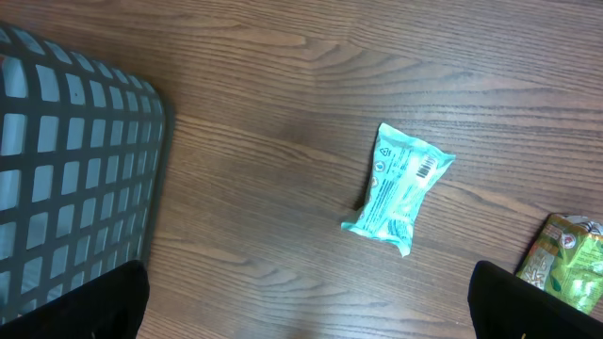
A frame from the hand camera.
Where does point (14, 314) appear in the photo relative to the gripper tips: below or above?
Below
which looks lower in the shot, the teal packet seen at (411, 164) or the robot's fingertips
The robot's fingertips
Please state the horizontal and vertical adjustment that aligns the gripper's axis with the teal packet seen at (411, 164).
Right 11.6 cm, then down 6.5 cm
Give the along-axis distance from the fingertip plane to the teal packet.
22.6 cm
